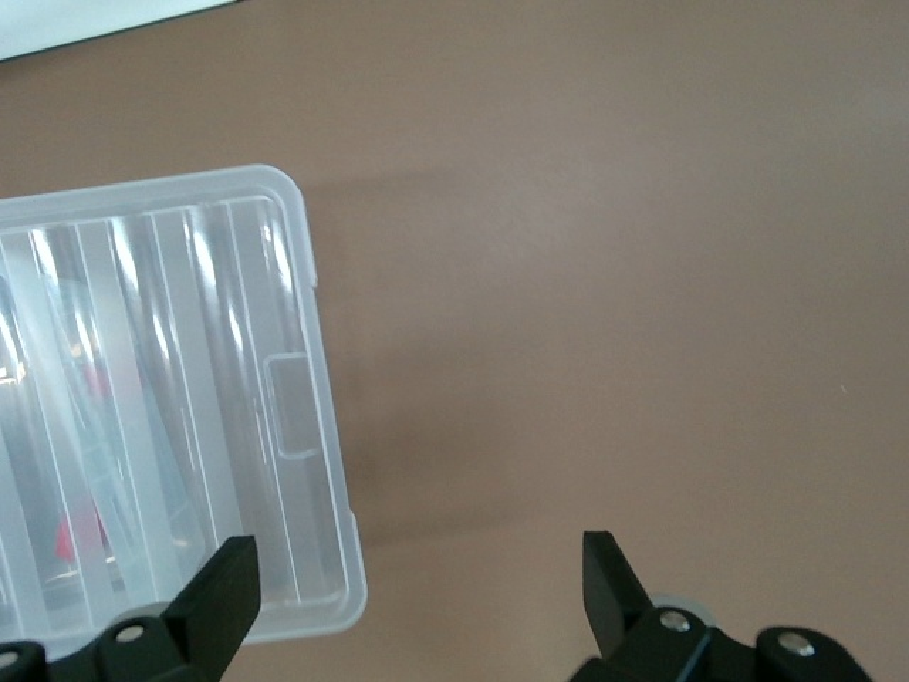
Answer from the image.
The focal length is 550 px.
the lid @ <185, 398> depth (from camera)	46.8 cm.
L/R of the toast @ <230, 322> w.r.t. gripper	Can't see any toast.
